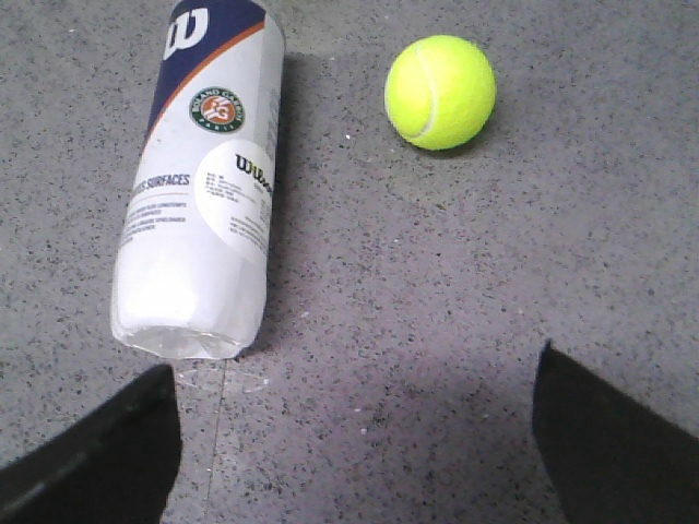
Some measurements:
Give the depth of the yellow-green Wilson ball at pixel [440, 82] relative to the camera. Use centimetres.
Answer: 30.6
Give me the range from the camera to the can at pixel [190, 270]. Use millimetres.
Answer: 245
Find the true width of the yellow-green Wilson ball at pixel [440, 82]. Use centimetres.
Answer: 6.6
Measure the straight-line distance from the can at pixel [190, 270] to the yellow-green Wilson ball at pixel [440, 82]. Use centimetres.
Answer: 17.3
